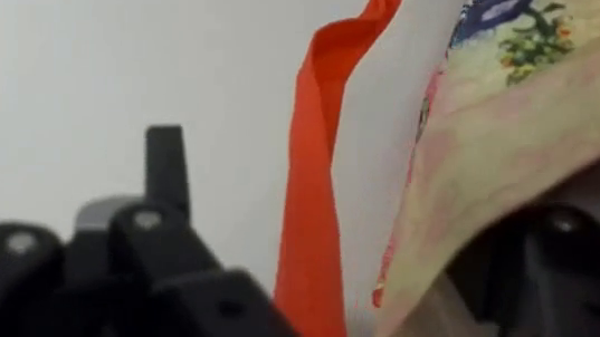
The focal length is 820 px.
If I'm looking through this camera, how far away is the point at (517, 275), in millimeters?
The point at (517, 275) sits about 126 mm away.
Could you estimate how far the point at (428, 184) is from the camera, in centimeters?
Somewhere near 15.4 cm.
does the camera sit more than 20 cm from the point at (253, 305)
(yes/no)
No
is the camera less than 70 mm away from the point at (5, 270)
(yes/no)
No
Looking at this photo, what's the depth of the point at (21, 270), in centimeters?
Maybe 10.7 cm.
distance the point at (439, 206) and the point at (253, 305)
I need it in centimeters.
Best guess: 5.7 cm.
